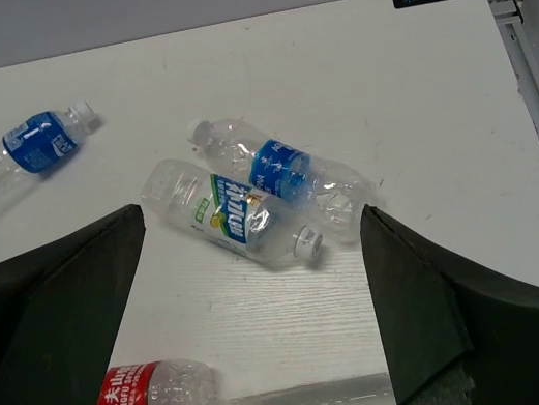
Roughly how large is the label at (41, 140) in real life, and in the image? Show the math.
Real size: about 7.1 cm
Endpoints: (14, 160), (61, 126)
Size in pixels = sqrt((61 - 14)^2 + (160 - 126)^2) = 58 px
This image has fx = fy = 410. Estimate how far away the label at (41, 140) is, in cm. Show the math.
Depth = focal length * real size / size in pixels = 410 * 7.1 / 58 = 50.2 cm
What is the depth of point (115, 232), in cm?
12.1
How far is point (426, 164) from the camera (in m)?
0.436
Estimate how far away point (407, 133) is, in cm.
45.8
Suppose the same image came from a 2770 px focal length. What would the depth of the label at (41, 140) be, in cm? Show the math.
Depth = focal length * real size / size in pixels = 2770 * 7.1 / 58 = 339.1 cm
